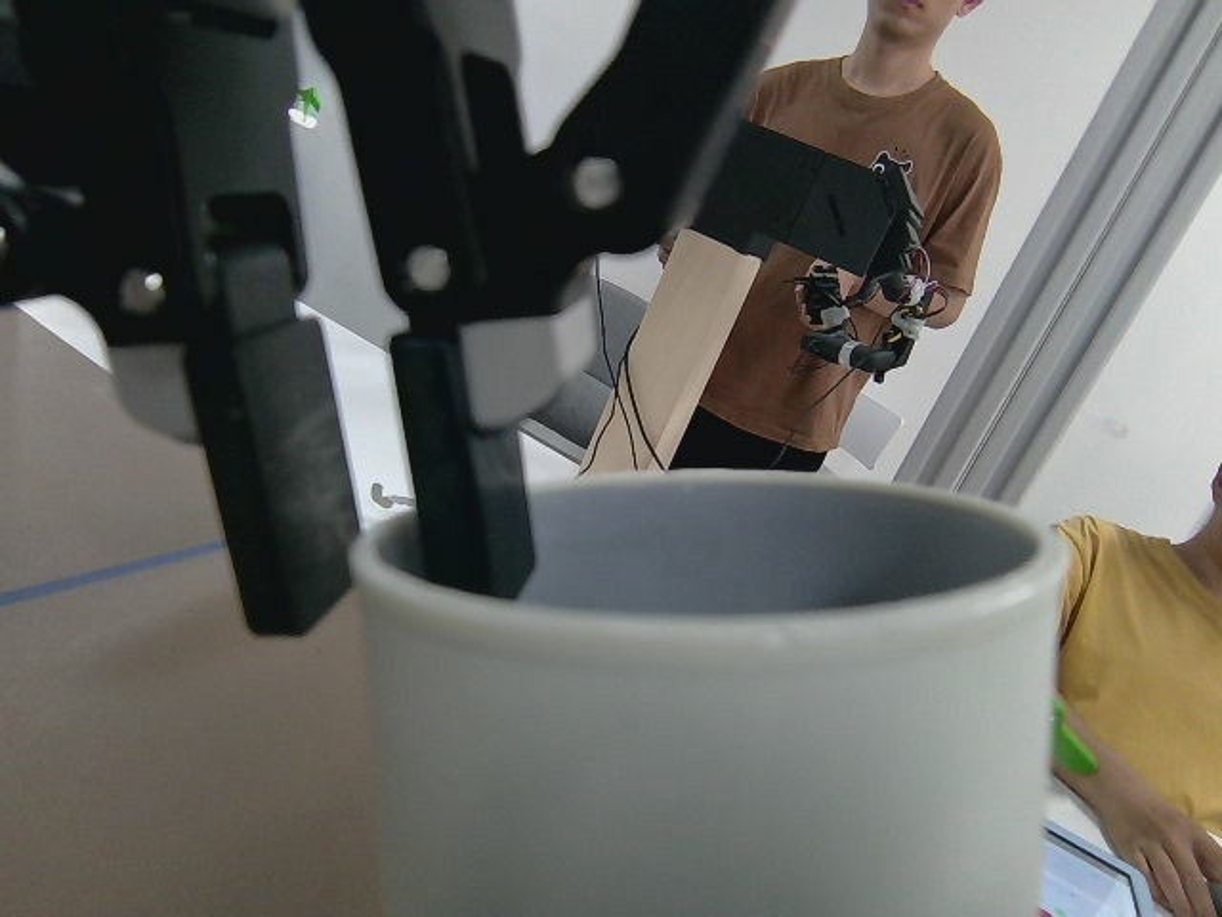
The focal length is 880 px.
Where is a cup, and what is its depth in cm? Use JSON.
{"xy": [757, 696], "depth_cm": 9.3}
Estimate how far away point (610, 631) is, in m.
0.093
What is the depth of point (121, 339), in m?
0.095
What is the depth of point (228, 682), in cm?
49.3
